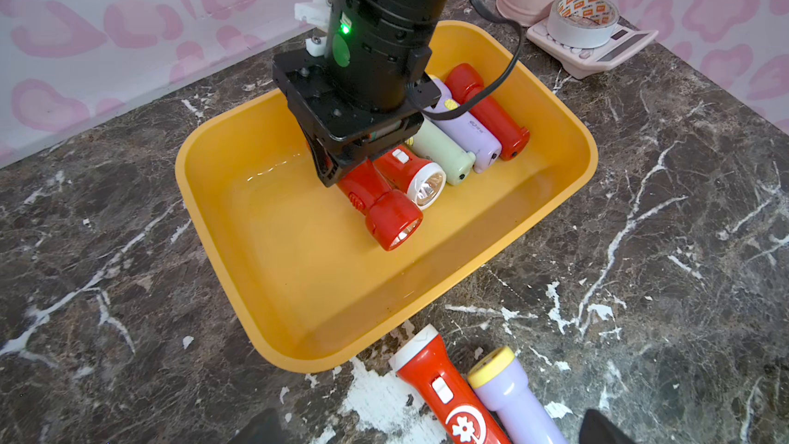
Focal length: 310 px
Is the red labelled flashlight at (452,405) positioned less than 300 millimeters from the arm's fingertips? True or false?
True.
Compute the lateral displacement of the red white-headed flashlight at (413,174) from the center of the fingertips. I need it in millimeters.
18 millimeters to the left.
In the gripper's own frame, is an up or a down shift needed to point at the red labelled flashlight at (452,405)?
Down.
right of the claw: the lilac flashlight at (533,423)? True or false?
True.
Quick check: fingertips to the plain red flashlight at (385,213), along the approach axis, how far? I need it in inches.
7 inches.
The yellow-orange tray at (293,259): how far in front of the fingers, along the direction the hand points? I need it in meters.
0.21 meters.
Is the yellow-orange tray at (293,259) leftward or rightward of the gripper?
Left.
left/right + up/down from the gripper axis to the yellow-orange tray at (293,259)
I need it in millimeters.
139 millimeters to the left, 64 millimeters down.
